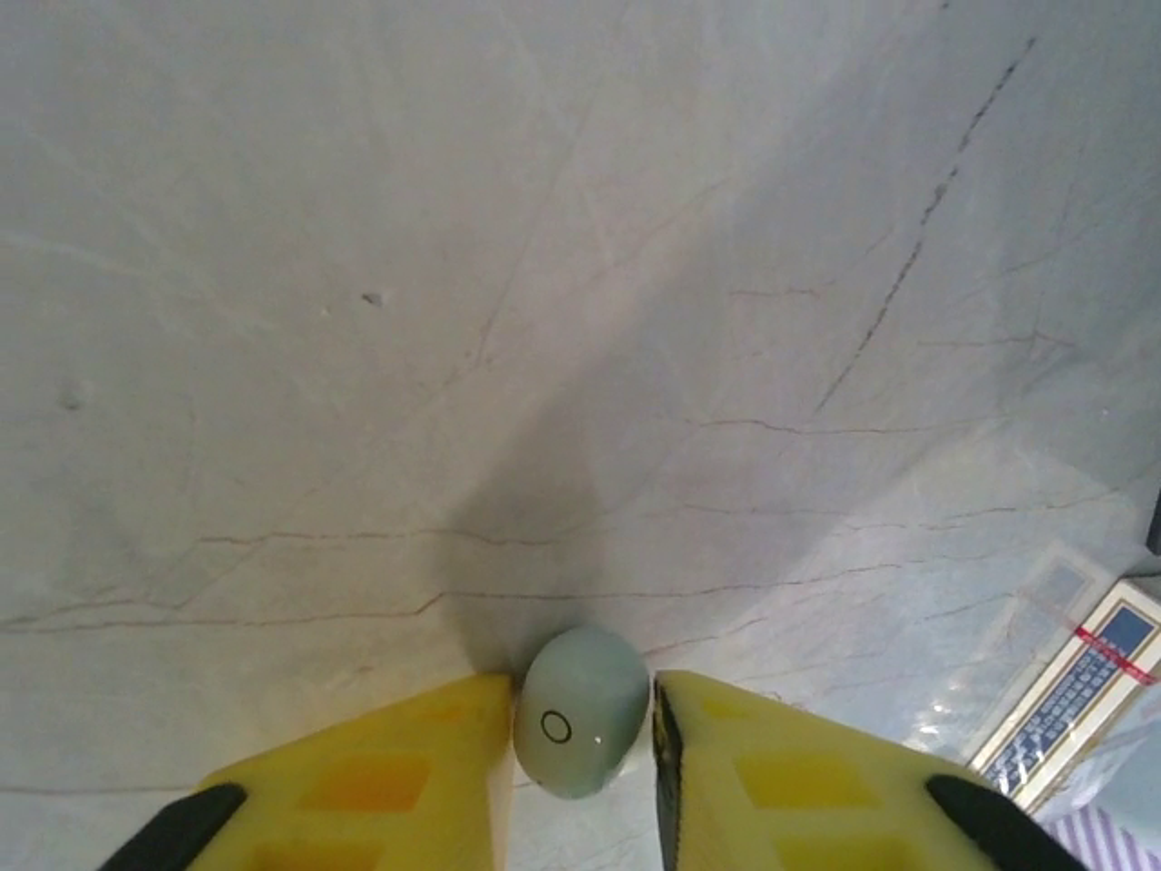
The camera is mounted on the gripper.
### What distance is the mint green earbud @ (581, 712) from the camera at?
That's 80 mm.

### How far should the jaws open to grab the mint green earbud @ (581, 712)?
About 15 mm, judging by the image.

